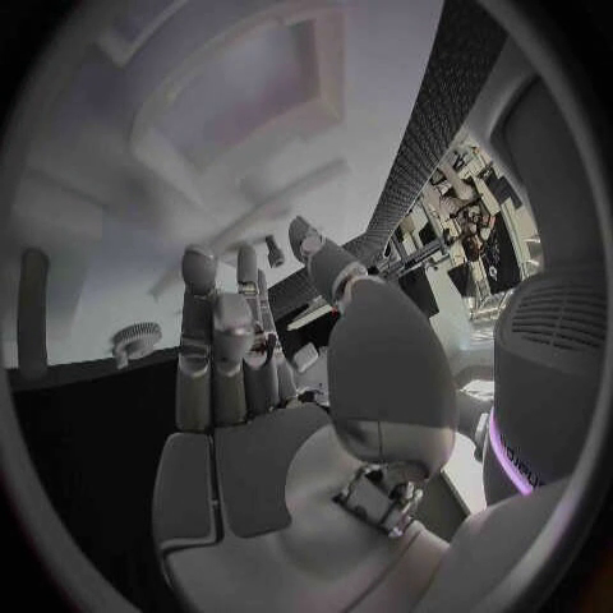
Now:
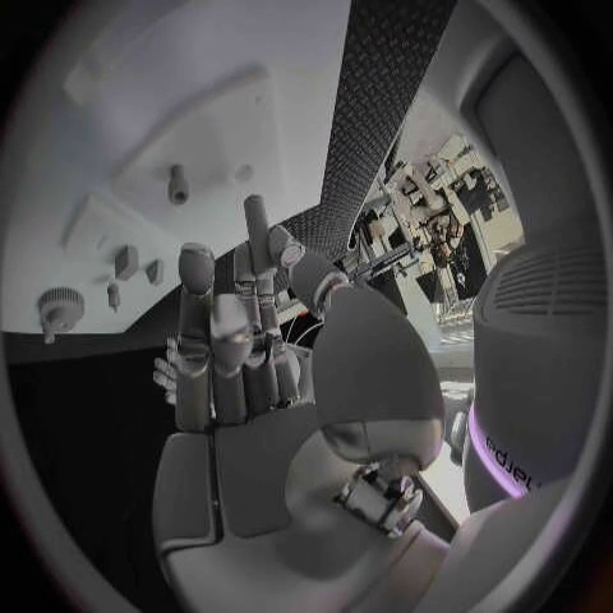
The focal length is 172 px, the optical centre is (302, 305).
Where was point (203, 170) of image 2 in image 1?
[287, 226]
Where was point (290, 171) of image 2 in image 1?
[349, 215]
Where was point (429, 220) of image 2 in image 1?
[459, 211]
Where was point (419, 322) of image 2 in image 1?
[451, 318]
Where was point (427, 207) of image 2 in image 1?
[456, 198]
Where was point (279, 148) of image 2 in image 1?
[344, 203]
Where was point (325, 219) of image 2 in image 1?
[367, 238]
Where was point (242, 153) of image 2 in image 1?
[317, 212]
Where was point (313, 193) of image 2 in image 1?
[362, 224]
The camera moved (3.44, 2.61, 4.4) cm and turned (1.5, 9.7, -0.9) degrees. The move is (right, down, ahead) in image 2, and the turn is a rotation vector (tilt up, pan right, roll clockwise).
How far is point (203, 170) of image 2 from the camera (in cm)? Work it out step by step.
Same point in image 1: (287, 226)
Lens distortion: too large to triangulate
Depth: about 9.7 cm
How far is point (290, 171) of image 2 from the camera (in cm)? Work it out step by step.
Same point in image 1: (349, 215)
Lens distortion: too large to triangulate
Depth: about 14.4 cm
